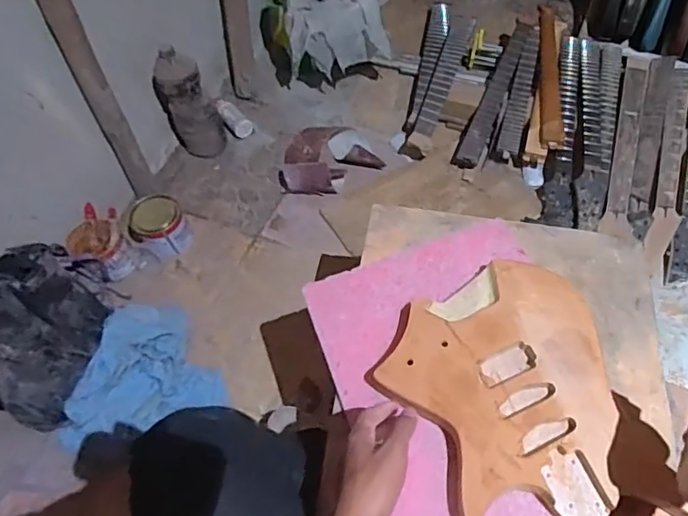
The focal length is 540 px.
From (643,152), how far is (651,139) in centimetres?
5.4

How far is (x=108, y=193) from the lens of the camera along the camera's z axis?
1.344m

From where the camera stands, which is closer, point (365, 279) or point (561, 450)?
point (561, 450)

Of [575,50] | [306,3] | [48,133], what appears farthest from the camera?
[575,50]

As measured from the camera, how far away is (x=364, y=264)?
2.692ft

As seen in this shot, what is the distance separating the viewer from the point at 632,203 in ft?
3.964

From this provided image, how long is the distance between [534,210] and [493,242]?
54.3 cm

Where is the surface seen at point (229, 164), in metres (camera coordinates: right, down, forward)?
(-0.286, -0.249, 1.495)

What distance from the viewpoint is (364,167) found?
4.630ft

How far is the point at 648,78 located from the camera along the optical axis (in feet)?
4.457

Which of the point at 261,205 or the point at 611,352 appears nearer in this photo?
the point at 611,352

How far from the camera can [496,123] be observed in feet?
4.594

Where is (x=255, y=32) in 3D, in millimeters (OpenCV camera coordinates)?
(-230, -620, 1536)

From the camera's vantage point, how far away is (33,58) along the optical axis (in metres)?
1.137

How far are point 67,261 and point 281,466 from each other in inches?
34.82

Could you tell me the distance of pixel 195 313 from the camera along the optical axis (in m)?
1.289

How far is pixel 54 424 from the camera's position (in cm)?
116.7

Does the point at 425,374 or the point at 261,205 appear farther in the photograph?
the point at 261,205

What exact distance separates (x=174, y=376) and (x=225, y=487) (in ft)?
2.451

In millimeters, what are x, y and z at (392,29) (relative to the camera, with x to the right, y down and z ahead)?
(170, -758, 1771)

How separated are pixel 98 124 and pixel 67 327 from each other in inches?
17.03

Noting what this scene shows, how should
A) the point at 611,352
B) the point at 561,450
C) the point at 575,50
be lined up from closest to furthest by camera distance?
the point at 561,450 < the point at 611,352 < the point at 575,50

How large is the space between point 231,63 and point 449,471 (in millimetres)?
1281
